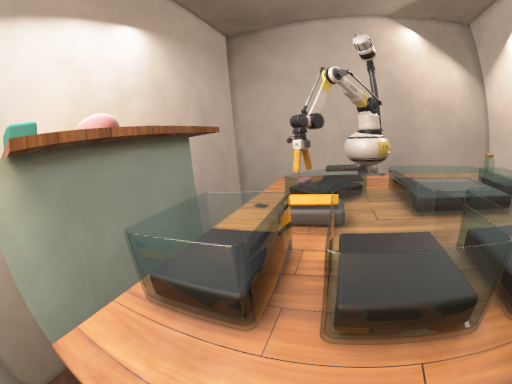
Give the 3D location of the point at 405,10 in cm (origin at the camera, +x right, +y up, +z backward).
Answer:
(167.0, 202.7, -147.8)

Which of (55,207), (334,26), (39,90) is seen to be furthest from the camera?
(334,26)

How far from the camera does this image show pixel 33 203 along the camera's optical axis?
38.5 centimetres

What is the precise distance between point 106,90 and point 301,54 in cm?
210.6

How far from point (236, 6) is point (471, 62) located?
9.314ft

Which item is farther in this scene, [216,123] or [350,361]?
[216,123]

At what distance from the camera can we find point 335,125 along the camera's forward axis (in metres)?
2.302

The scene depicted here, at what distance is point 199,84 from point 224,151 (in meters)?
0.800

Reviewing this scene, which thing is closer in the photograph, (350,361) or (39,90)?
(350,361)

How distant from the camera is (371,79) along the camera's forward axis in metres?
1.374

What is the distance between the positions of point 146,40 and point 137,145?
44.70 inches

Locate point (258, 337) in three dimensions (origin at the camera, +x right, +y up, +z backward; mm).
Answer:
(3, -181, -236)

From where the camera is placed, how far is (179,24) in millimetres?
1567

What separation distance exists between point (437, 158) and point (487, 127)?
3.002ft

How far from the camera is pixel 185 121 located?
178.9cm

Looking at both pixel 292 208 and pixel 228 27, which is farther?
pixel 228 27

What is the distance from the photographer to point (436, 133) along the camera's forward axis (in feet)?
6.169

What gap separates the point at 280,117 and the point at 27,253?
2.548m

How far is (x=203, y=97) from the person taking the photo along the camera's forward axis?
203.0 centimetres

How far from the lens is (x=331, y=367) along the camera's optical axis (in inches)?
6.89

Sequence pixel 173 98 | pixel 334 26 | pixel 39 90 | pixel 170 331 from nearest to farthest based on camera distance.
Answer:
pixel 170 331
pixel 39 90
pixel 173 98
pixel 334 26

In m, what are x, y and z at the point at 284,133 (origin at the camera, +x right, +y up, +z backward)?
(0.334, 0.685, -2.529)

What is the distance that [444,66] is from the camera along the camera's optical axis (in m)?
1.620
